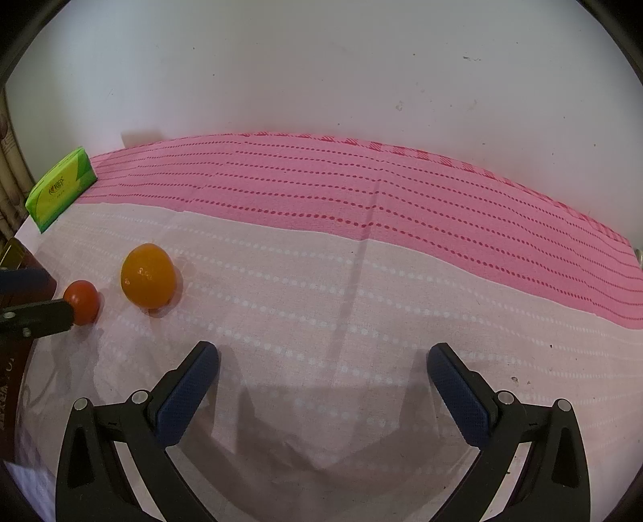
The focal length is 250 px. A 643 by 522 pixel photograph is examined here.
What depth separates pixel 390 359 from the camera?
10.9 cm

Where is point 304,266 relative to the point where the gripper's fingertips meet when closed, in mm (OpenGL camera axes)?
(-12, 40, -12)

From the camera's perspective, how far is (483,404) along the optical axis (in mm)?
58

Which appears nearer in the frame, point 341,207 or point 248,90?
point 341,207

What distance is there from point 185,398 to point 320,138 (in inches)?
10.06

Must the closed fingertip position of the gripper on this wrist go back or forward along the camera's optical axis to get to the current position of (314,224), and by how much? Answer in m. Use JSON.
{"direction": "forward", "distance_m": 0.032}

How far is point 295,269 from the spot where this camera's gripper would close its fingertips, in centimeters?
4.3

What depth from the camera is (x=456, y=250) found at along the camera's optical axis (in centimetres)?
15.0

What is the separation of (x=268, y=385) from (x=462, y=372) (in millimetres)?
82

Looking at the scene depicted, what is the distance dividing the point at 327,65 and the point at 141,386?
0.974 ft

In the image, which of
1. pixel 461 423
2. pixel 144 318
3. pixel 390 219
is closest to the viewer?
pixel 461 423

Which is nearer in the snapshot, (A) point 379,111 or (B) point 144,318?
(B) point 144,318

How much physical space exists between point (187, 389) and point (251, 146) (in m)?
0.239

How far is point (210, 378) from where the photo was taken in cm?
9.6

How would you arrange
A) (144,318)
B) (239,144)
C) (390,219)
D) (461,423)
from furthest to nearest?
1. (239,144)
2. (390,219)
3. (144,318)
4. (461,423)

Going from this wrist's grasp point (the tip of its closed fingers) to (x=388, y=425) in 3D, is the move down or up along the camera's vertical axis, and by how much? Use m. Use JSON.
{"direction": "down", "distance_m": 0.031}

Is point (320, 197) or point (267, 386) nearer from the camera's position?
point (267, 386)

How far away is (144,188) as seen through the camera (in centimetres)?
20.2

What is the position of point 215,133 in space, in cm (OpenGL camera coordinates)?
(-14.4, 18.5, -26.7)

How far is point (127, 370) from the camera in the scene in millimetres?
99

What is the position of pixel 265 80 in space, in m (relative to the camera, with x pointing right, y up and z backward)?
(-0.063, 0.209, -0.203)

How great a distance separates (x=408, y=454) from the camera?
0.082 meters

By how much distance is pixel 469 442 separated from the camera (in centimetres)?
5.9

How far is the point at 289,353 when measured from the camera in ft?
0.366

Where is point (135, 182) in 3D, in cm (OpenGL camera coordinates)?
(-21.8, 10.4, -21.1)
